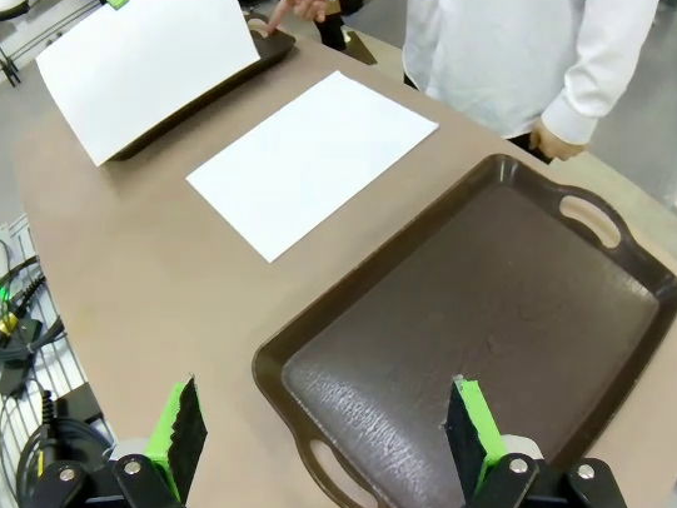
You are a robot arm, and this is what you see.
[request] If I'm looking through this camera, how far away is the surface at (652, 269), in centimeters?
[reply] 40.9
[request] Depth reading at the surface at (220, 30), in centimeters?
[reply] 57.7
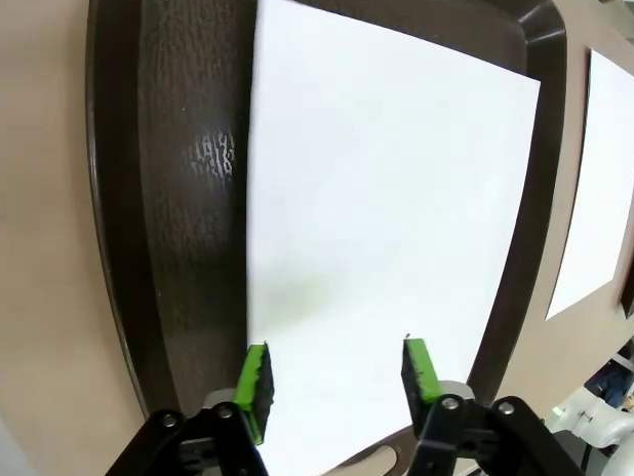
[request] If I'm looking through this camera, how far away is the surface at (263, 267), in centimeters?
[reply] 18.5
[request] Depth reading at the surface at (267, 84), in centimeters?
[reply] 15.7
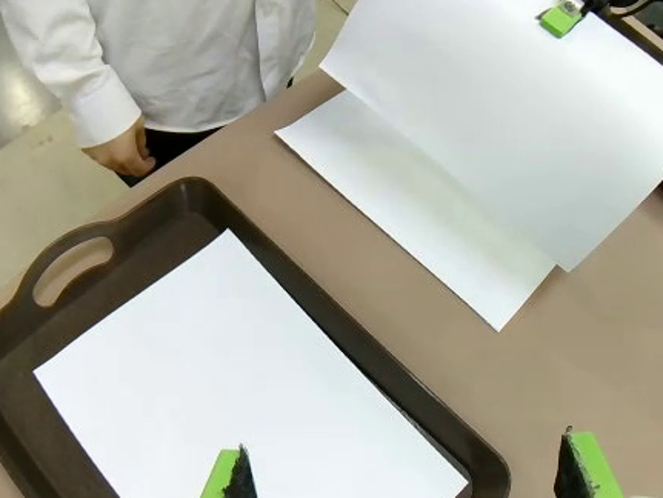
[request] If I'm looking through this camera, how far away is the surface at (273, 263), in centimeters?
[reply] 47.1
[request] Depth reading at the surface at (608, 305), in centimeters?
[reply] 52.1
